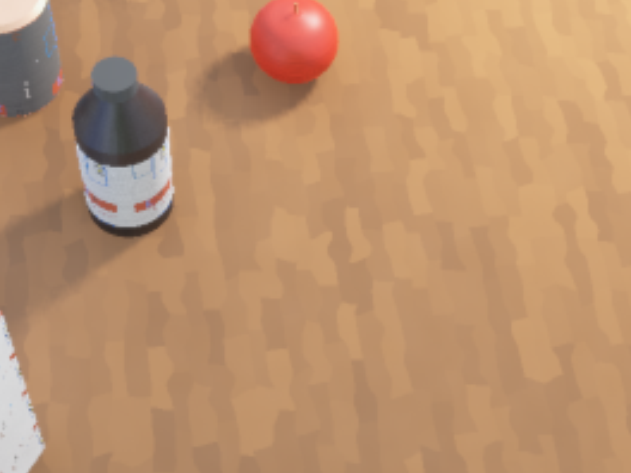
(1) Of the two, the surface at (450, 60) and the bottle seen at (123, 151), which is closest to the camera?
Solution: the bottle seen at (123, 151)
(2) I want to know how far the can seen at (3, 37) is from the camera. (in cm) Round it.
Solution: 98 centimetres
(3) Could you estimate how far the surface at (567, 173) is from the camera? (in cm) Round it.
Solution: 107 centimetres
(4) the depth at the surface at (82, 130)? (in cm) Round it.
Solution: 93 centimetres
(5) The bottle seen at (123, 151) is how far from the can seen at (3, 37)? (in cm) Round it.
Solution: 14 centimetres
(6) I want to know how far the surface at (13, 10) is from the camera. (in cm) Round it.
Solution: 99 centimetres
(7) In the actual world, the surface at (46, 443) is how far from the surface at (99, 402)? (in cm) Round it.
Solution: 4 centimetres
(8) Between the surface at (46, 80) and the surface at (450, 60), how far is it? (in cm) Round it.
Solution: 33 centimetres
